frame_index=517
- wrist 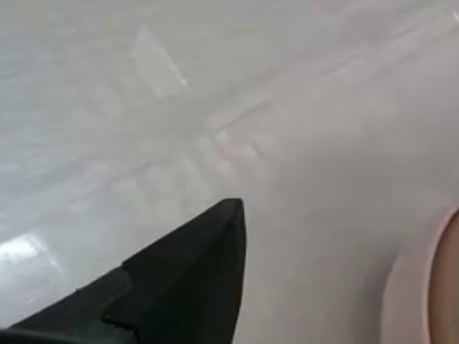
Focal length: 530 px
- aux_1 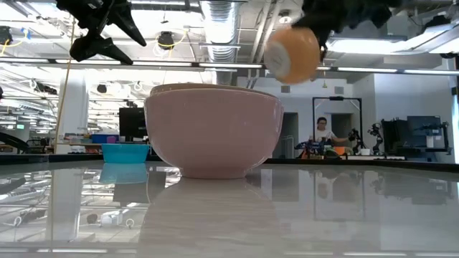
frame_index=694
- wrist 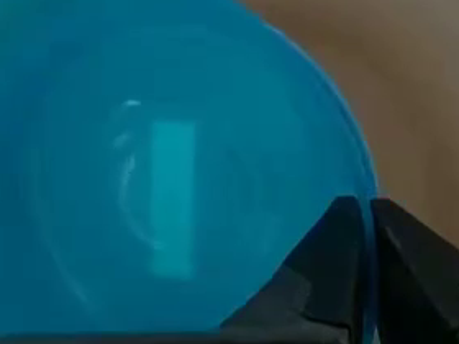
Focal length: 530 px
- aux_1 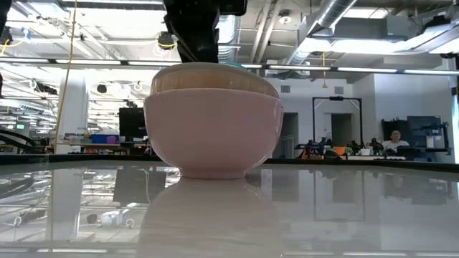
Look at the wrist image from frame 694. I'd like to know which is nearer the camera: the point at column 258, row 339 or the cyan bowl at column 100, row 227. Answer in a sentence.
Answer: The nearer to the camera, of the point at column 258, row 339 and the cyan bowl at column 100, row 227, is the point at column 258, row 339.
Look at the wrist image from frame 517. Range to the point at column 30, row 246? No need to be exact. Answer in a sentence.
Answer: From where the picture was taken, the point at column 30, row 246 is about 30 centimetres away.
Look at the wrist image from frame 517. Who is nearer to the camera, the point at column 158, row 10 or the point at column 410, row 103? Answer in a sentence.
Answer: Between the point at column 158, row 10 and the point at column 410, row 103, the one closer to the camera is the point at column 158, row 10.
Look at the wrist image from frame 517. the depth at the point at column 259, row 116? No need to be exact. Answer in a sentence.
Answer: The point at column 259, row 116 appears at a camera distance of 39 centimetres.
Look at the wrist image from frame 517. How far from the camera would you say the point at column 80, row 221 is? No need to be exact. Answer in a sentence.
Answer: The camera is separated from the point at column 80, row 221 by 32 centimetres.
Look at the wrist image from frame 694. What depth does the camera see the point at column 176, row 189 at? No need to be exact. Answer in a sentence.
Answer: The camera is separated from the point at column 176, row 189 by 14 centimetres.
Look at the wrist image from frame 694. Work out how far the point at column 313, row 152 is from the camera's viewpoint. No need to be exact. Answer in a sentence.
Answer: From where the picture was taken, the point at column 313, row 152 is about 13 centimetres away.
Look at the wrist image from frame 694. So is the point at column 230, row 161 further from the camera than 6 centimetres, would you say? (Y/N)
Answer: Y
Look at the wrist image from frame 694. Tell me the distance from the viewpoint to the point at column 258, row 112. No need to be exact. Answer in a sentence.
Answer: The depth at the point at column 258, row 112 is 13 centimetres.
